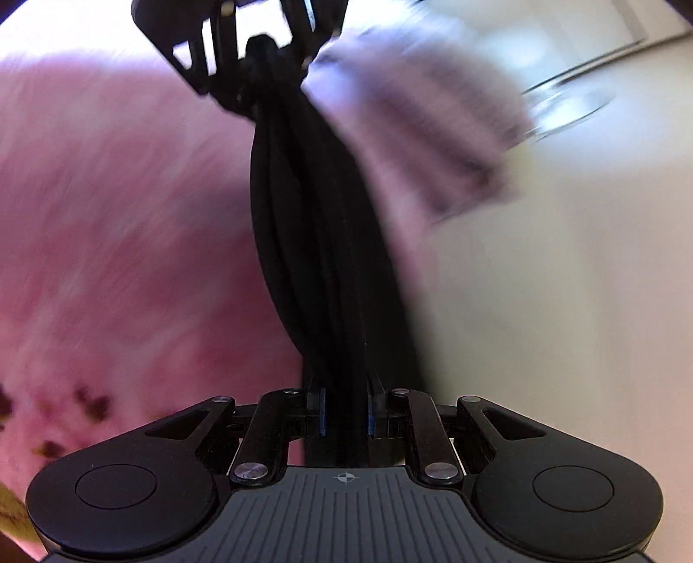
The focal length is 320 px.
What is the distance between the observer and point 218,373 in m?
0.230

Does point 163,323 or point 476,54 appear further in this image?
point 476,54

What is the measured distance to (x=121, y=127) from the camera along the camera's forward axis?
0.222 m

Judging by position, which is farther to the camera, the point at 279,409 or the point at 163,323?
the point at 163,323

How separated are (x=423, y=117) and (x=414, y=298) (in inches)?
15.26

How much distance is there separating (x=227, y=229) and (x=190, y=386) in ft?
0.470

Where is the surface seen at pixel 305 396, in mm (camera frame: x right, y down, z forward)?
(-11, 30, 102)

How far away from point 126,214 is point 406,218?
1.391ft

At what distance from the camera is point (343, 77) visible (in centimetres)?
53.7

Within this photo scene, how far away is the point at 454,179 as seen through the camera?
2.008 ft

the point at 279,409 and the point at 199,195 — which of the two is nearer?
the point at 279,409

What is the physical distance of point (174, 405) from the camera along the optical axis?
0.195 m

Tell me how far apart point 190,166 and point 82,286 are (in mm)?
161

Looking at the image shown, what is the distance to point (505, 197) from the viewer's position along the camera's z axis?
0.559 metres

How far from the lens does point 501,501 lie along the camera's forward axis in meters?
0.046

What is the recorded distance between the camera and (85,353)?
15.9cm

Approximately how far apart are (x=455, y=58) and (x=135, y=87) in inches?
22.98

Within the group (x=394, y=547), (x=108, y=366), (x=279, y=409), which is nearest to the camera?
(x=394, y=547)

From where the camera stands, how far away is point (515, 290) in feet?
1.240

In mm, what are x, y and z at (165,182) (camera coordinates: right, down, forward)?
(-155, -109, 246)

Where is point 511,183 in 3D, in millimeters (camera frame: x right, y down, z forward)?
(348, -243, 561)

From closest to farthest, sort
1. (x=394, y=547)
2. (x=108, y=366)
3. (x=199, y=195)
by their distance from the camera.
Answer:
(x=394, y=547) < (x=108, y=366) < (x=199, y=195)

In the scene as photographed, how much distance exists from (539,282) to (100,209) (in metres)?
0.486
